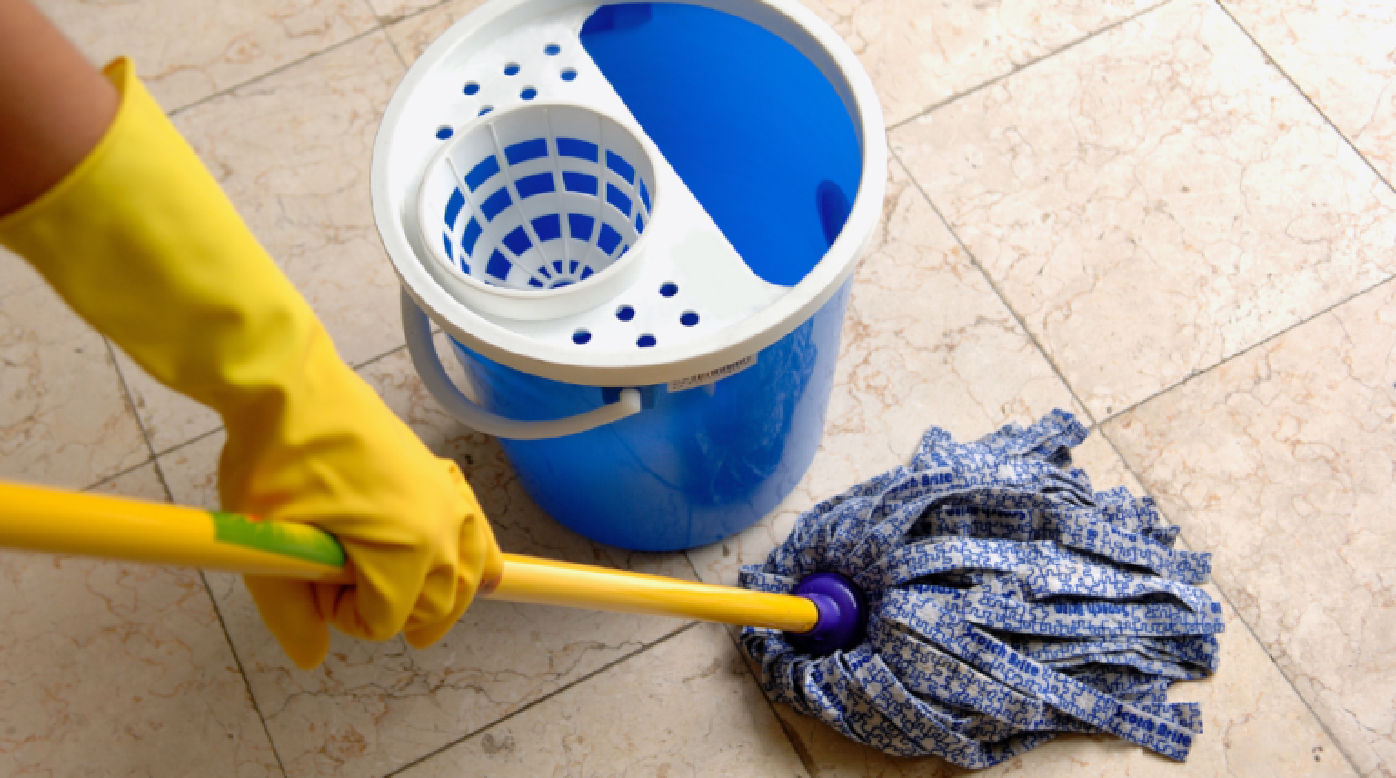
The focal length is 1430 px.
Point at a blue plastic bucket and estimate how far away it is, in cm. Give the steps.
Pixel: (673, 442)
Edge pixels: (517, 471), (826, 409)
Size in pixels = √((826 − 517)² + (471 − 409)²) = 315 px
True size ≈ 18.5 cm
Distance = focal length × true size ÷ size in pixels = 1430 × 18.5 ÷ 315 = 84.0 cm
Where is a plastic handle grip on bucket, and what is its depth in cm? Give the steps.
Pixel: (478, 413)
Edge pixels: (408, 351), (633, 415)
Size in pixels = √((633 − 408)² + (415 − 351)²) = 234 px
True size ≈ 12.9 cm
Distance = focal length × true size ÷ size in pixels = 1430 × 12.9 ÷ 234 = 78.8 cm
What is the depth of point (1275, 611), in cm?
93.2
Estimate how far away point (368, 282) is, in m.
1.064
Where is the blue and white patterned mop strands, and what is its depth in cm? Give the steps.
Pixel: (995, 604)
Edge pixels: (740, 582), (1220, 615)
Size in pixels = √((1220 − 740)² + (615 − 582)²) = 481 px
True size ≈ 29.3 cm
Distance = focal length × true size ÷ size in pixels = 1430 × 29.3 ÷ 481 = 87.1 cm
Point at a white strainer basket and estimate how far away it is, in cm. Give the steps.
Pixel: (537, 206)
Edge pixels: (429, 248), (651, 162)
Size in pixels = √((651 − 429)² + (248 − 162)²) = 238 px
True size ≈ 14.2 cm
Distance = focal length × true size ÷ size in pixels = 1430 × 14.2 ÷ 238 = 85.3 cm
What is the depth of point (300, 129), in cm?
112.5
